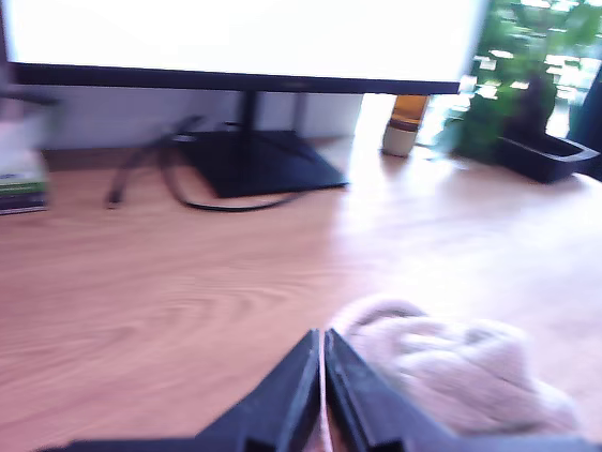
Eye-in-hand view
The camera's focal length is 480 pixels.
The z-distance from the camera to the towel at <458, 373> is 27.1 cm.
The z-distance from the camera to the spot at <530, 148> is 73.2 cm.
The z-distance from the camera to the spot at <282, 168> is 60.2 cm.
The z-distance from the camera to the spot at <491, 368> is 27.0 cm.
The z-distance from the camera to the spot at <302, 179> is 58.7 cm.
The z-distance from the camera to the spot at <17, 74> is 42.5 cm.
